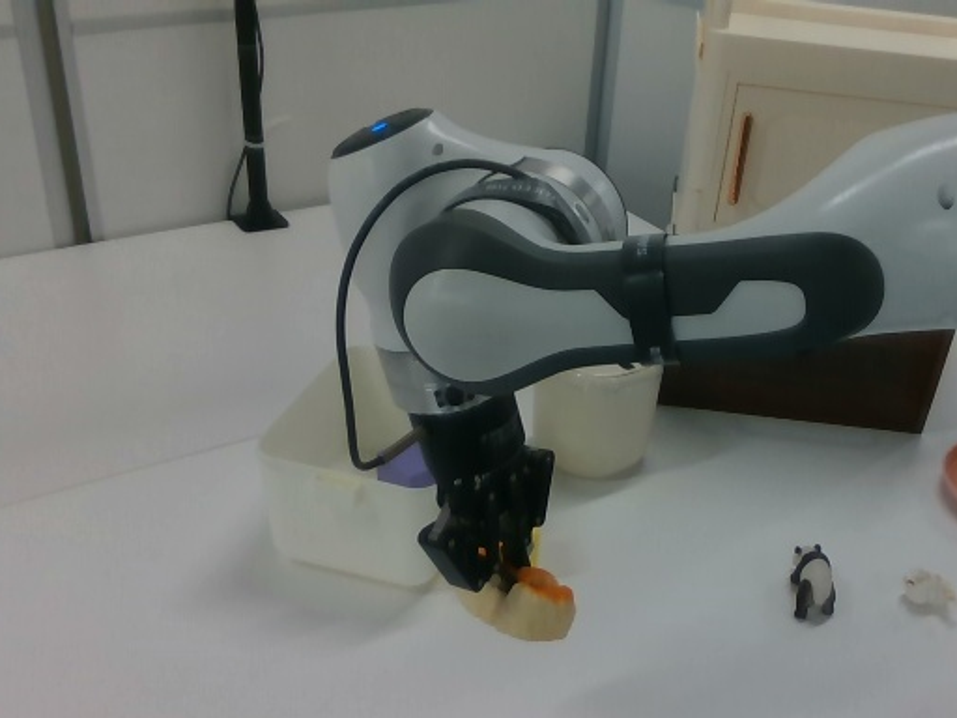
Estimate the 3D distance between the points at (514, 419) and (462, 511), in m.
0.074
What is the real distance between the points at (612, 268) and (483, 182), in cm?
13.2
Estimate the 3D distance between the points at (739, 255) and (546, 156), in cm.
17.3
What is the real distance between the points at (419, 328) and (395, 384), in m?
0.155
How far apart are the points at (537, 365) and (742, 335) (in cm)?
10.9
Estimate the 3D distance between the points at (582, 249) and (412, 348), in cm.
10.7
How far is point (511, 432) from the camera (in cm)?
77.7
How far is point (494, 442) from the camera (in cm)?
76.7
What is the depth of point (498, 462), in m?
0.774
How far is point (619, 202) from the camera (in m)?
0.688
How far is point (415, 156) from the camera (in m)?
0.665
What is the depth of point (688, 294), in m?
0.561
